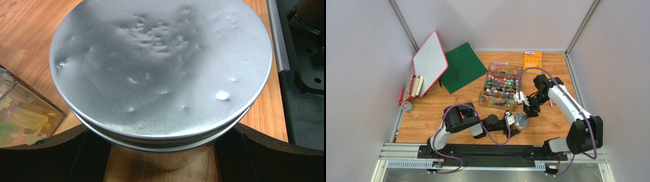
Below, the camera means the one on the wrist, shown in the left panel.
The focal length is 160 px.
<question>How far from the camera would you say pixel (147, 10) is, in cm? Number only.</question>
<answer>7.1</answer>
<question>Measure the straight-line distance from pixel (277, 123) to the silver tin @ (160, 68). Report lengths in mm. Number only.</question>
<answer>145</answer>
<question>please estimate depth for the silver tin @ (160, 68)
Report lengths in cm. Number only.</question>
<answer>5.7</answer>
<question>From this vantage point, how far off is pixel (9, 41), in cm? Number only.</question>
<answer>20.6</answer>
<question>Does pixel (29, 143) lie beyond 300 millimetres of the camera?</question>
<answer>Nope</answer>
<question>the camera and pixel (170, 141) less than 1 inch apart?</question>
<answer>Nope</answer>
